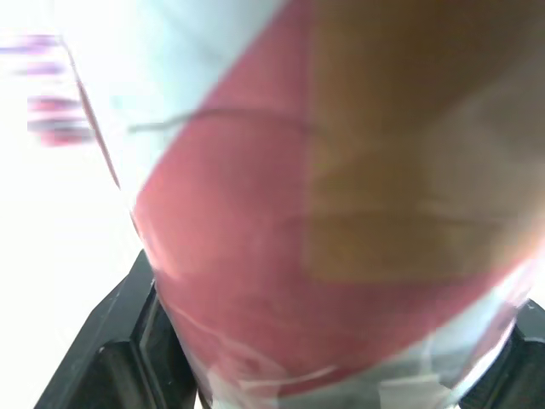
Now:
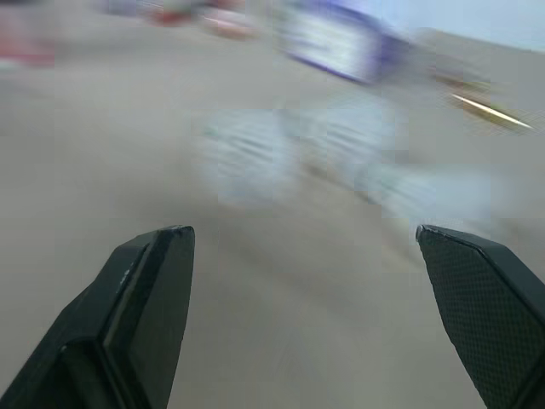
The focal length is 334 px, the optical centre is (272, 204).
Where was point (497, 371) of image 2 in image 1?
on the gripper
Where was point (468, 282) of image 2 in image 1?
on the gripper
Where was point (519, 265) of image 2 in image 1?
on the gripper
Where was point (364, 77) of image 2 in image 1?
hidden
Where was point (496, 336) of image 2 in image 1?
on the gripper
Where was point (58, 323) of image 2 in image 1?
on the gripper
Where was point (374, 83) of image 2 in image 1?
hidden
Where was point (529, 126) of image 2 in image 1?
out of view
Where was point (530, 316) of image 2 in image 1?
on the gripper
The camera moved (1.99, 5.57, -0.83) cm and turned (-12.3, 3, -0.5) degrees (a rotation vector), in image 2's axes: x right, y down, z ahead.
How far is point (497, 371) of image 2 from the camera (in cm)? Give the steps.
In image 1: it moves with the camera, so can't triangulate
Estimated depth ≈ 6.5 cm
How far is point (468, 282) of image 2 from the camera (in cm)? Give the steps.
In image 1: it moves with the camera, so can't triangulate
Estimated depth ≈ 7.6 cm
